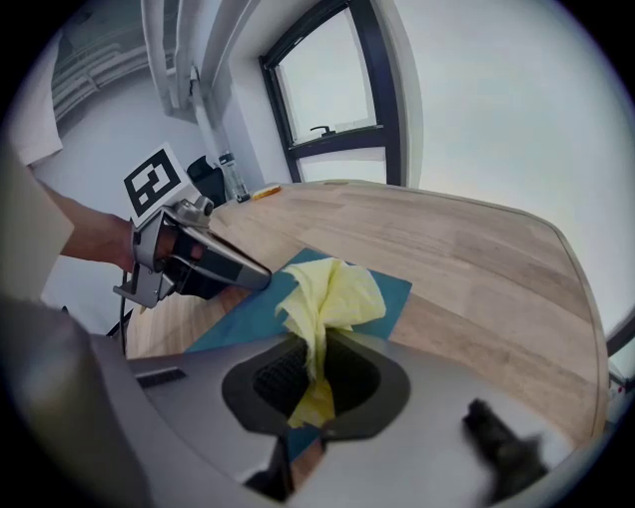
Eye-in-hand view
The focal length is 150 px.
Q: How far is the spot at pixel (306, 246) from the spot at pixel (268, 202) in inches? Round it.
A: 15 inches
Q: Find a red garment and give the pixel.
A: Can't see any red garment
